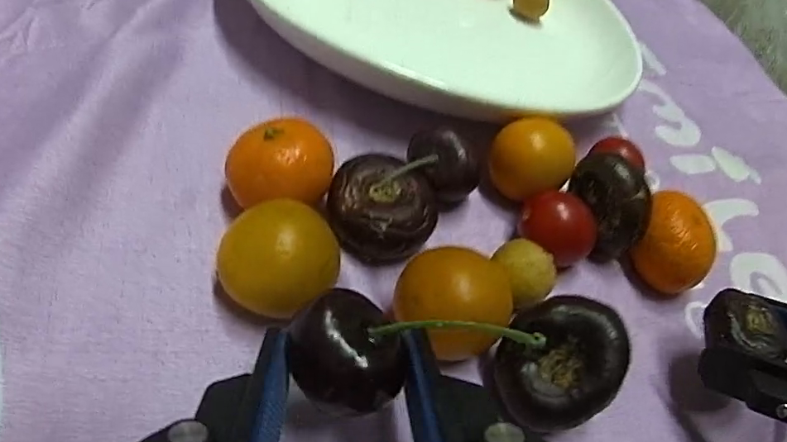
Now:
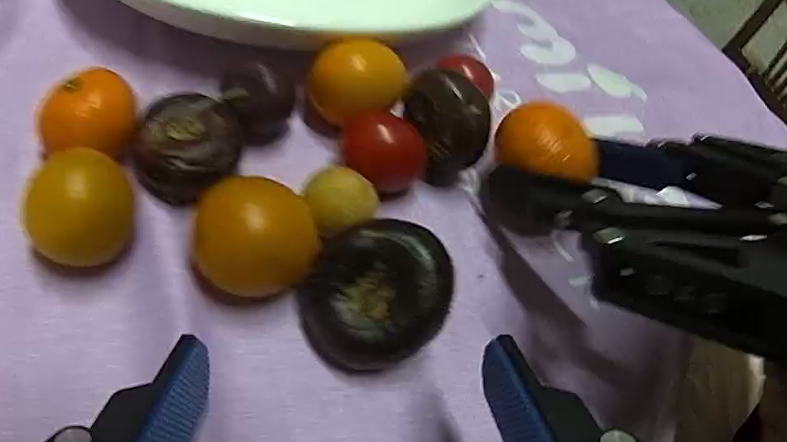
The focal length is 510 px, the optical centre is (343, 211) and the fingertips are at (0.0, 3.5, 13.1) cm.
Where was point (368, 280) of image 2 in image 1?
[559, 352]
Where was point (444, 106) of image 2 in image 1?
[617, 191]
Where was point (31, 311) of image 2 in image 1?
[217, 358]
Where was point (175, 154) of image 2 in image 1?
[378, 215]
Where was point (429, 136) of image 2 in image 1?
[600, 217]
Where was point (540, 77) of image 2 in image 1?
[674, 159]
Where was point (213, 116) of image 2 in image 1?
[411, 182]
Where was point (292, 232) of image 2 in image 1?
[495, 303]
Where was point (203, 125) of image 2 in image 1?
[402, 189]
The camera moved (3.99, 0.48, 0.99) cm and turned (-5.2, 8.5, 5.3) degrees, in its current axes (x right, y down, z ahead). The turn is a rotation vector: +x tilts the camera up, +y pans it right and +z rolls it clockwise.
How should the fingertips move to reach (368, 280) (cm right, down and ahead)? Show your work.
Match in image 1: (559, 352)
Lens distortion: too large to triangulate
Depth ≈ 14.1 cm
Right of the camera = (x - centre x) * depth / focal length = (368 - 343) * 14.1 / 510 = 0.7 cm
Down from the camera = (y - centre y) * depth / focal length = (280 - 211) * 14.1 / 510 = 1.9 cm
Offset = (right, down, depth) - fingertips = (0.7, 1.9, 14.1) - (0.0, 3.5, 13.1) = (0.7, -1.6, 1.0) cm
Would closing now pinch that exact spot? maybe
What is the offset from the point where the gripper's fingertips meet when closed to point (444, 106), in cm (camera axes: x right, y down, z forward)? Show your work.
Match in image 1: (617, 191)
Lens distortion: too large to triangulate
Depth ≈ 18.1 cm
Right of the camera = (x - centre x) * depth / focal length = (444 - 343) * 18.1 / 510 = 3.6 cm
Down from the camera = (y - centre y) * depth / focal length = (106 - 211) * 18.1 / 510 = -3.7 cm
Offset = (right, down, depth) - fingertips = (3.6, -3.7, 18.1) - (0.0, 3.5, 13.1) = (3.6, -7.2, 5.0) cm
Would closing now pinch that exact spot? no
